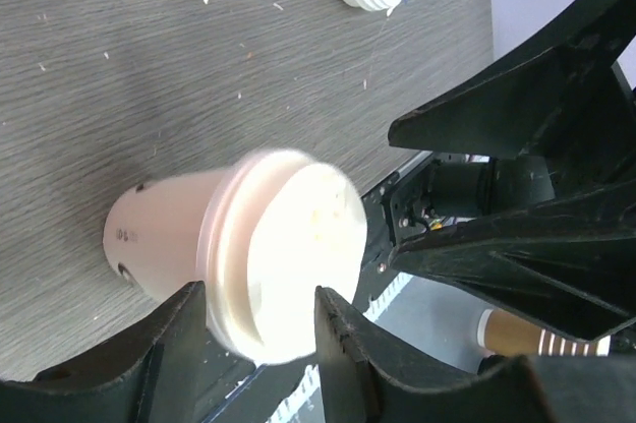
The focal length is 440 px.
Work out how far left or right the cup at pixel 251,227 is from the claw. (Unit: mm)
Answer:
left 2
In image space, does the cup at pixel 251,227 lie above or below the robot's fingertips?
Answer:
above
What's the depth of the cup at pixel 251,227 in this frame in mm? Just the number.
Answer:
152
